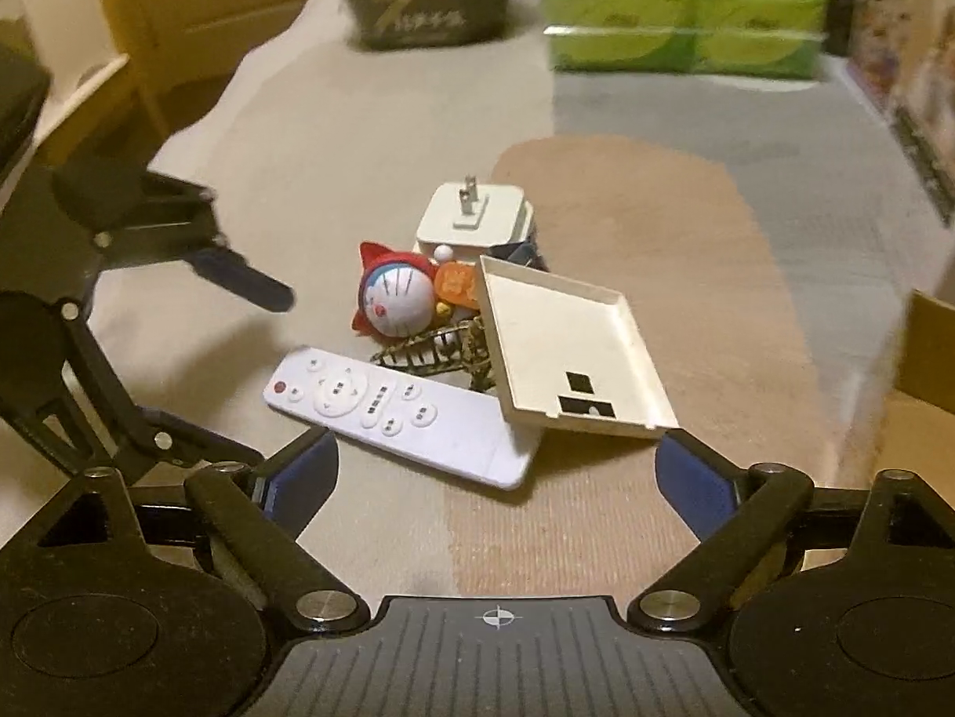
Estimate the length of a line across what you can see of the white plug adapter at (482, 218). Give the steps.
Real span ≈ 6.5 cm
Edges: (424, 211), (535, 226)
Span in pixels = √((535 - 424)² + (226 - 211)²) = 112 px
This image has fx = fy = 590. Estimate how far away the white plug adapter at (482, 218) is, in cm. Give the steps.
Depth = focal length · real span / span in pixels = 590 · 6.5 / 112 = 34.2 cm
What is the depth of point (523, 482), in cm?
24.6
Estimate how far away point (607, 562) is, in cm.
21.7
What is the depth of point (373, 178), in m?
0.418
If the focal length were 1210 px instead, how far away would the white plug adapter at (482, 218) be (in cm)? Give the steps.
Depth = focal length · real span / span in pixels = 1210 · 6.5 / 112 = 70.2 cm
